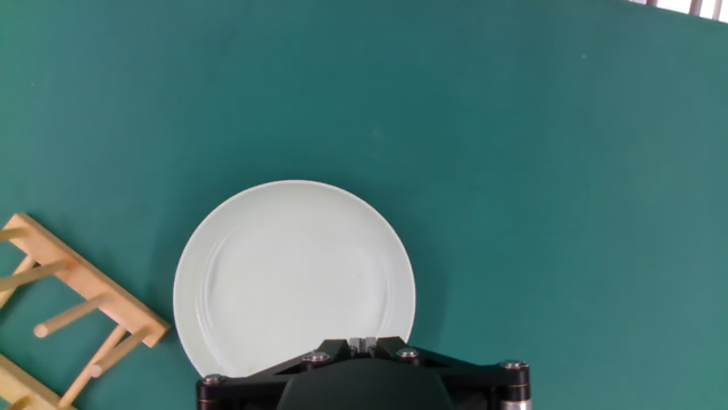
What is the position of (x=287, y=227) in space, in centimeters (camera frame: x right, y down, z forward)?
(-7.0, 1.3, 44.5)

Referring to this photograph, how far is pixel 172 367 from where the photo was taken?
458 mm

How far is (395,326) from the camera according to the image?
1.480 feet

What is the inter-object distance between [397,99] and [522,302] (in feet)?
0.70

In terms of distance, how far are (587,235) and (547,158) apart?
7.8 centimetres

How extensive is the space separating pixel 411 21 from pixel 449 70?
0.05 m

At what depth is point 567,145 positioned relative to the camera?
1.507 feet

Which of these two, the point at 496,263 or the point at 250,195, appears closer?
the point at 250,195

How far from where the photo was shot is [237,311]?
44.9 cm

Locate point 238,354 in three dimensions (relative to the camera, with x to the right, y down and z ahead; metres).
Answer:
(-0.113, 0.124, 0.449)

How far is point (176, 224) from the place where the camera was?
0.45 m

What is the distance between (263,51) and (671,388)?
0.48m

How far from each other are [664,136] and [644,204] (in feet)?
0.21

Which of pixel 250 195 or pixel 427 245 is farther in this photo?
pixel 427 245

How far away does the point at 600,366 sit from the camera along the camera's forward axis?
0.47 m

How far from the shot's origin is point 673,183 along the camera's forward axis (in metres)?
0.47

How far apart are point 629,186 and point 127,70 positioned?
0.45m

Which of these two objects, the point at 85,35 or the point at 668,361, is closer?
the point at 85,35

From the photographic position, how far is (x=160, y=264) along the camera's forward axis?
45.1 cm

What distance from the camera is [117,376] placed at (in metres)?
0.46

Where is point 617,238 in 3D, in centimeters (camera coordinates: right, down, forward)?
(22.5, 2.4, 46.7)
